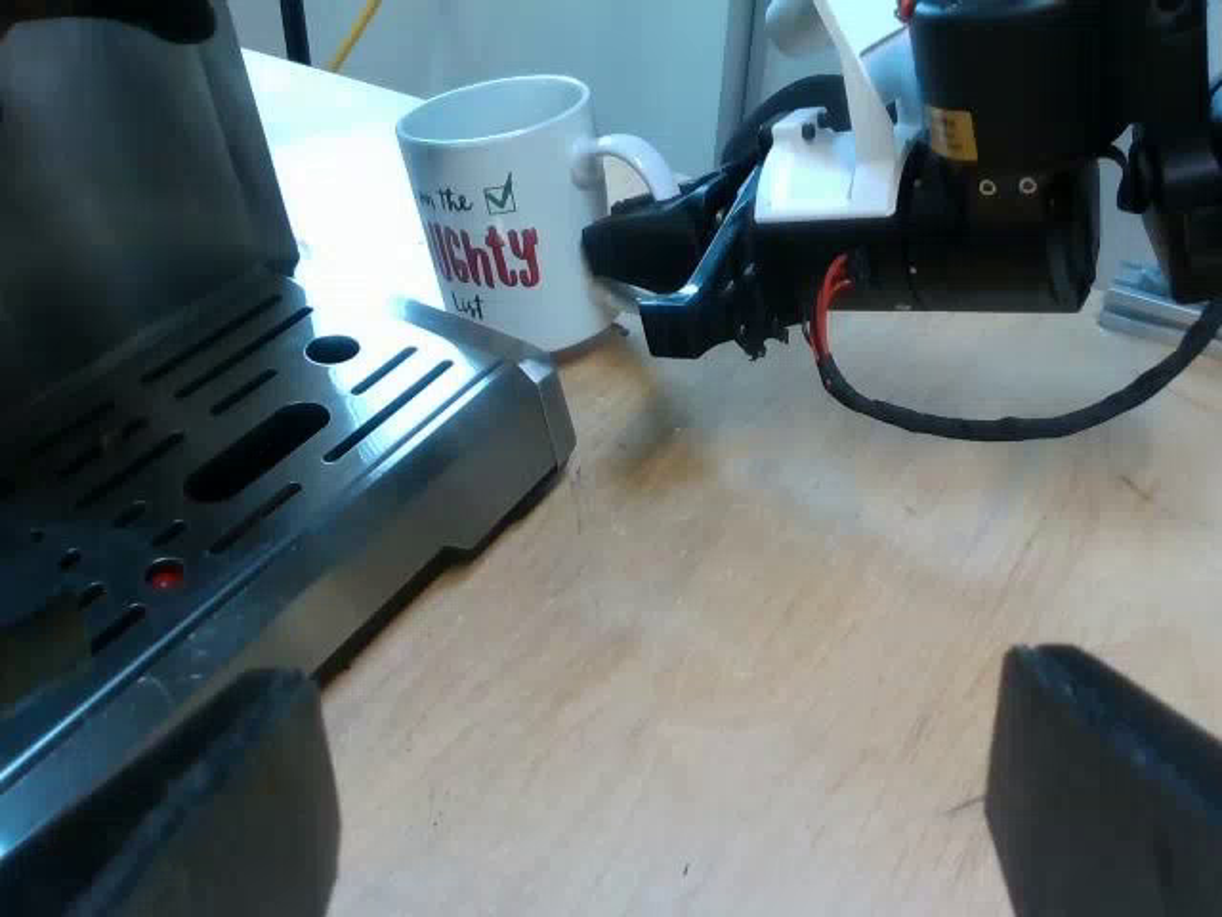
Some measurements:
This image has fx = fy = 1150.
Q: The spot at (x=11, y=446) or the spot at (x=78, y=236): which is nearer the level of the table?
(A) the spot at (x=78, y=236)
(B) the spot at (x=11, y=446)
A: B
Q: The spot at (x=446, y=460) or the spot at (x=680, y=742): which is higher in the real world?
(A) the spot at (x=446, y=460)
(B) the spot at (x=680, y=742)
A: A
